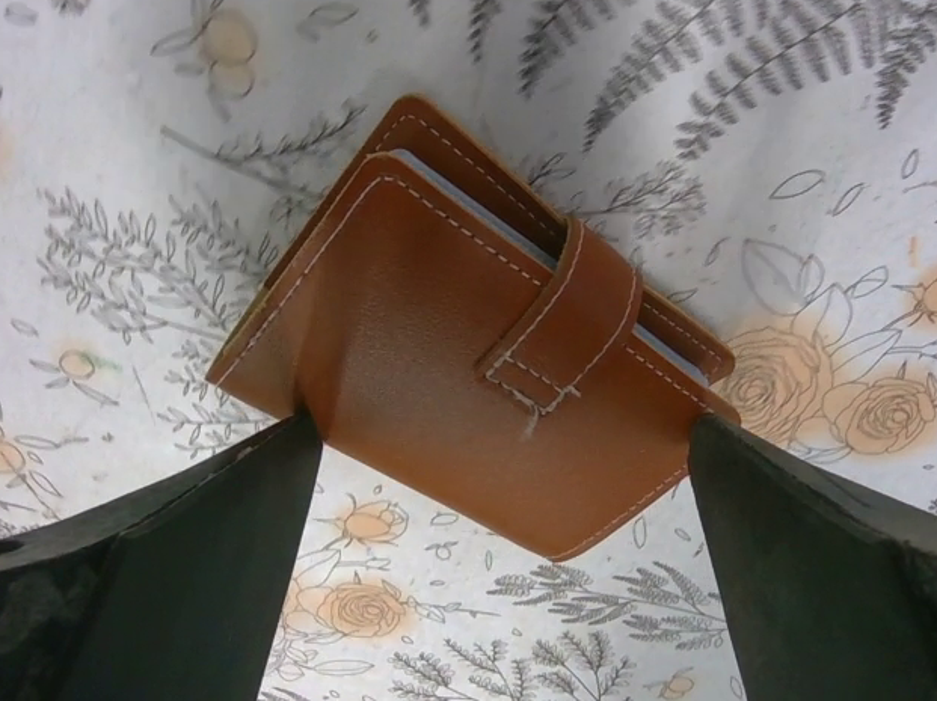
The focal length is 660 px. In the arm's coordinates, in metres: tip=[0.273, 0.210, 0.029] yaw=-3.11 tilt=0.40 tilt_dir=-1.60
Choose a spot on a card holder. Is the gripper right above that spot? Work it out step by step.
Card holder: pixel (482, 355)
Where the gripper would land: (500, 426)
Error right in the image ~ -0.003 m
Error up in the image ~ 0.022 m
Image right, in the arm's axes = (cos(yaw), sin(yaw)) = (cos(-3.11), sin(-3.11)) = (-1.000, -0.032)
Image up, in the arm's axes = (-sin(yaw), cos(yaw)) = (0.032, -1.000)
Move = error right * image right + error up * image up = -0.003 * (-1.000, -0.032) + 0.022 * (0.032, -1.000) = (0.004, -0.022) m
Target = tip + move = (0.273, 0.210) + (0.004, -0.022) = (0.277, 0.188) m
Distance to move = sqrt(0.004**2 + (-0.022)**2) = 0.022 m
Lined up (within 0.02 m)? 0.022 >= 0.02, so no
